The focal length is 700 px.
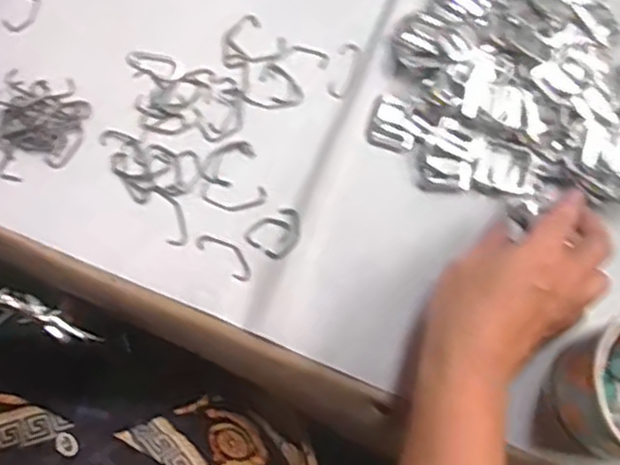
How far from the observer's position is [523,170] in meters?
0.48

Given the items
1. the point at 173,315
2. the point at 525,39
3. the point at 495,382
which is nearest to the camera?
the point at 495,382

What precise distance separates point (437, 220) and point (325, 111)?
0.10 metres

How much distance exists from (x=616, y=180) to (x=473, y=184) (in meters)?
0.09

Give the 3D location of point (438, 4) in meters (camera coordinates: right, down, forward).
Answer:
(0.086, -0.157, 0.512)

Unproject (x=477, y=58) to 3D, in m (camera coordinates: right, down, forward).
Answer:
(0.109, -0.115, 0.492)

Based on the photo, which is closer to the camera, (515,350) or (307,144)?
(515,350)

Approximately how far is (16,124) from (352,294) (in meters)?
0.25

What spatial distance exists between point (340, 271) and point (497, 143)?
0.13 metres

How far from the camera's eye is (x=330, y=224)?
467 millimetres

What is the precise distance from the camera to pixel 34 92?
46.0 cm

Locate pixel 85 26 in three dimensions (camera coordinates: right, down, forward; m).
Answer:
(-0.157, -0.144, 0.481)

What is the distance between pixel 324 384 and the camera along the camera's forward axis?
0.44m

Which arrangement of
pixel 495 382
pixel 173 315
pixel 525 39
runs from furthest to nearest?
1. pixel 525 39
2. pixel 173 315
3. pixel 495 382

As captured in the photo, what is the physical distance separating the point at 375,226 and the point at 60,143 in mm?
216

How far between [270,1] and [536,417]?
328mm

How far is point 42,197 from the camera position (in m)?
0.45

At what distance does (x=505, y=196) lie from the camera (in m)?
0.48

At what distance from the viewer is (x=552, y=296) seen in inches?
15.99

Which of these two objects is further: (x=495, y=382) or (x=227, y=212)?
(x=227, y=212)

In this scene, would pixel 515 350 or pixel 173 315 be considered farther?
pixel 173 315

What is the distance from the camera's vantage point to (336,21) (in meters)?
0.50

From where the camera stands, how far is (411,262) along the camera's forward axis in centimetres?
46.7
